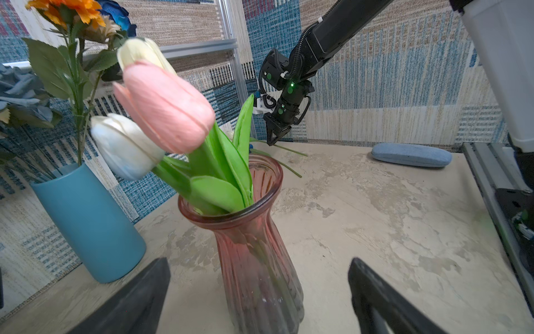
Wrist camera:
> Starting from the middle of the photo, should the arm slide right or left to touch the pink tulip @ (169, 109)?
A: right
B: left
B
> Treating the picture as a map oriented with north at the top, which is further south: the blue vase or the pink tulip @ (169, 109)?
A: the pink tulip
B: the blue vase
B
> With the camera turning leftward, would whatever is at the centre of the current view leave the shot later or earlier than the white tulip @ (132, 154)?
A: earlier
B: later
A
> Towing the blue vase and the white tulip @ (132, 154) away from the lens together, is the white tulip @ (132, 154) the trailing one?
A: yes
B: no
A
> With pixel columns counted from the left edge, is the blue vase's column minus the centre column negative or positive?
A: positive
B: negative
B
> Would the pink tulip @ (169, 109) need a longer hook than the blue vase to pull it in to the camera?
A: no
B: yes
A
